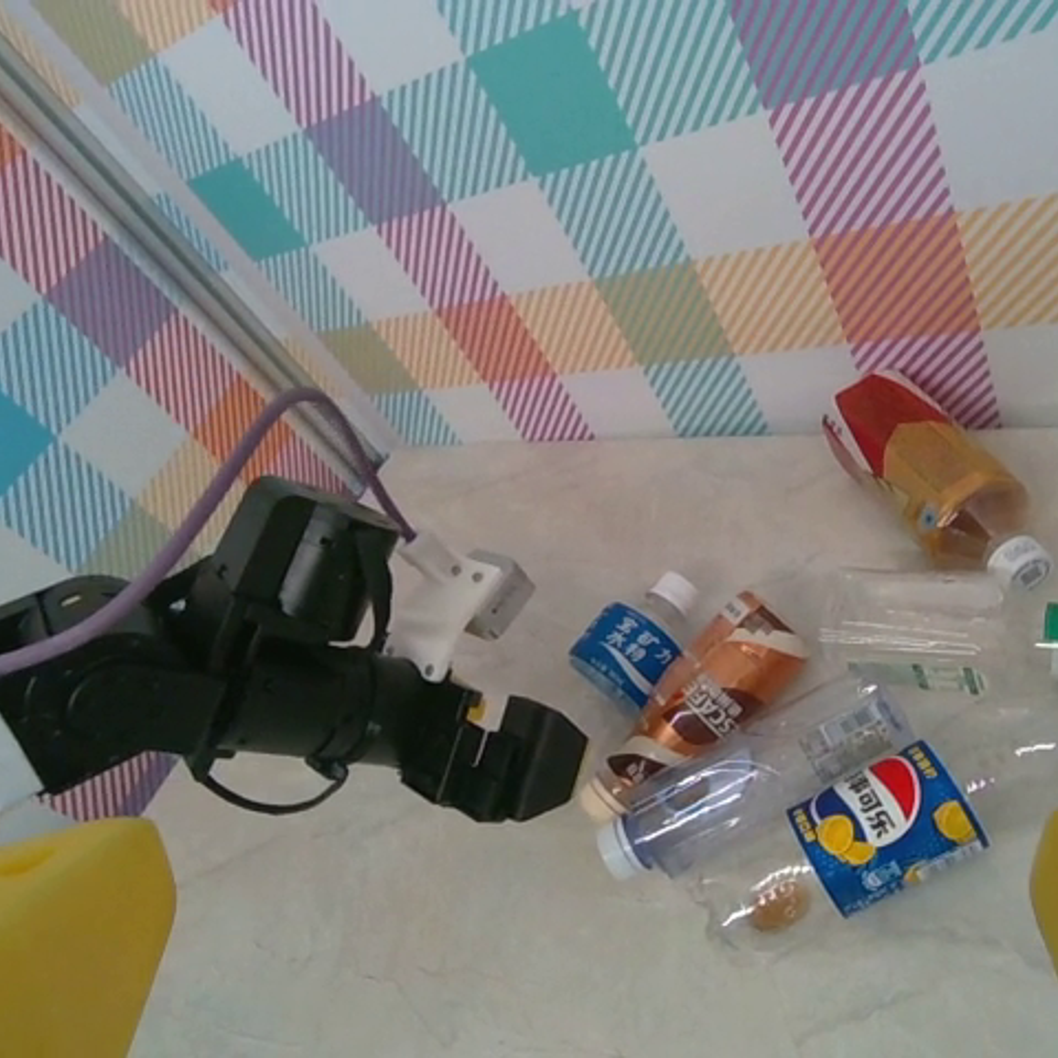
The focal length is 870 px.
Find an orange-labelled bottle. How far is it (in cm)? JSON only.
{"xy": [959, 501], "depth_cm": 49.2}
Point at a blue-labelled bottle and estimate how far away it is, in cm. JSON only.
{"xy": [627, 649], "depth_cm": 54.5}
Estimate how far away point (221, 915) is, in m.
0.643
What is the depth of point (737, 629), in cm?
50.8
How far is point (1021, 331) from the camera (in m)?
0.538
